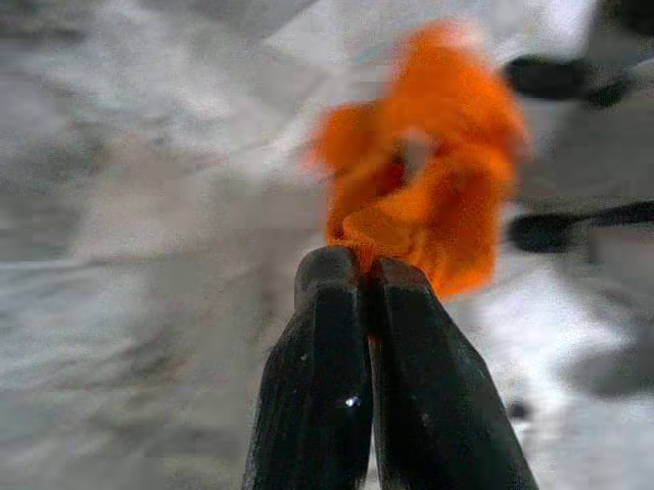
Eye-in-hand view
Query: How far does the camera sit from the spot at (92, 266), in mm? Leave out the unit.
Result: 868
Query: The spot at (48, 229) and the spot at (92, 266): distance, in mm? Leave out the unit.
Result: 132
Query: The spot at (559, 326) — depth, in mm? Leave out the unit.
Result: 678
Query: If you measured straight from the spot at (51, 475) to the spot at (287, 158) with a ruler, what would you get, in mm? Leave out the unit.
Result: 905
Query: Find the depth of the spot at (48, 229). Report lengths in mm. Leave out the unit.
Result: 882
